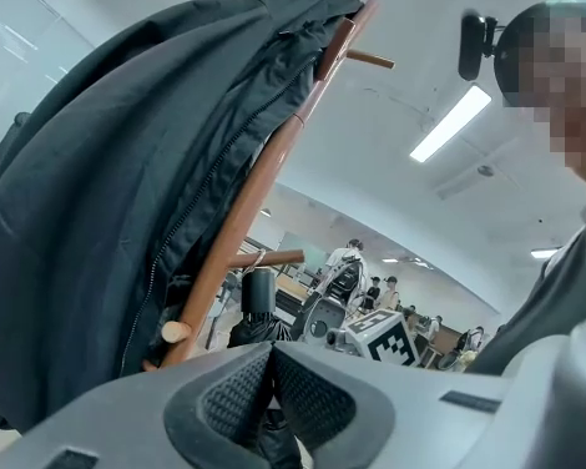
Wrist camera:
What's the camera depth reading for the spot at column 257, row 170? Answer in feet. From the look of it, the spot at column 257, row 170 is 0.7 ft from the camera.
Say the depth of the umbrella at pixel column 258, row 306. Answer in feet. The estimated depth of the umbrella at pixel column 258, row 306 from the camera is 0.6 ft.
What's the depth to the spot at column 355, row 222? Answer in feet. From where the picture was taken, the spot at column 355, row 222 is about 10.8 ft away.
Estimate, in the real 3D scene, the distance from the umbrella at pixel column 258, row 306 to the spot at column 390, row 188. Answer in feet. Measured in 3D, the distance from the umbrella at pixel column 258, row 306 to the spot at column 390, row 188 is 11.7 ft.
